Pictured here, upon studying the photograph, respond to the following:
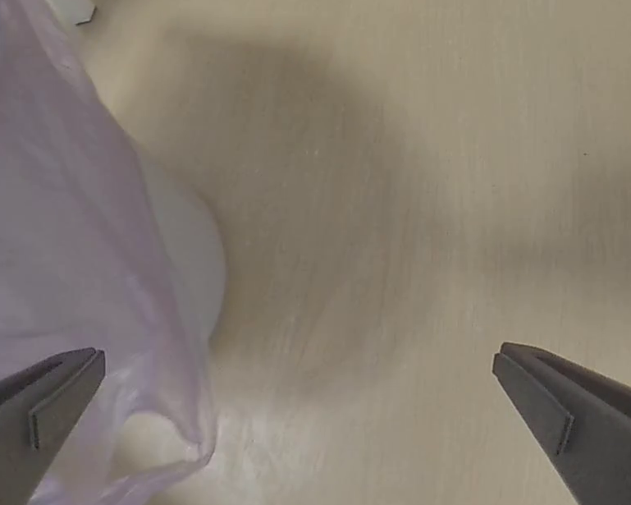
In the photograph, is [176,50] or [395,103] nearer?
[395,103]

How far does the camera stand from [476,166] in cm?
29.2

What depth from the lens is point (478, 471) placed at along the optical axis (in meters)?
0.261

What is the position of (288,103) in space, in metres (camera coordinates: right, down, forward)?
(-0.022, -0.121, 0.333)

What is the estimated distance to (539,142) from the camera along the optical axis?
0.932ft

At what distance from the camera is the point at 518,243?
0.912 ft

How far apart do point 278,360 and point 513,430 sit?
0.161 meters

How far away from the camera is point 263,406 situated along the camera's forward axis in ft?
0.975

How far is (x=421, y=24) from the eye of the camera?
0.320m

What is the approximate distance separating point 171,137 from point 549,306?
1.068 feet

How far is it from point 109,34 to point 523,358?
489 mm

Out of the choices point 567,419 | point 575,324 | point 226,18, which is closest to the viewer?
point 567,419

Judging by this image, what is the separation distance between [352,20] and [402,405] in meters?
0.307

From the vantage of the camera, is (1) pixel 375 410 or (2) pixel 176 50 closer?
(1) pixel 375 410

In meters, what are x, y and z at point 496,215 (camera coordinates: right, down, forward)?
(0.126, -0.022, 0.284)

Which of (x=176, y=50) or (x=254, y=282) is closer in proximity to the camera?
(x=254, y=282)

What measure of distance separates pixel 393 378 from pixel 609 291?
0.154 m

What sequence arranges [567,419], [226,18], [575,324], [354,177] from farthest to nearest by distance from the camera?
[226,18], [354,177], [575,324], [567,419]

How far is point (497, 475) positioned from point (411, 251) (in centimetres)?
15.8

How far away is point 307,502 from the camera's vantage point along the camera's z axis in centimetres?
28.0

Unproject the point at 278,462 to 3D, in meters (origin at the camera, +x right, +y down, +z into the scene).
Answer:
(-0.024, 0.145, 0.289)

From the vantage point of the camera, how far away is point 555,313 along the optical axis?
0.266 meters

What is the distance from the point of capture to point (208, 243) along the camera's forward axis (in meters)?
0.290
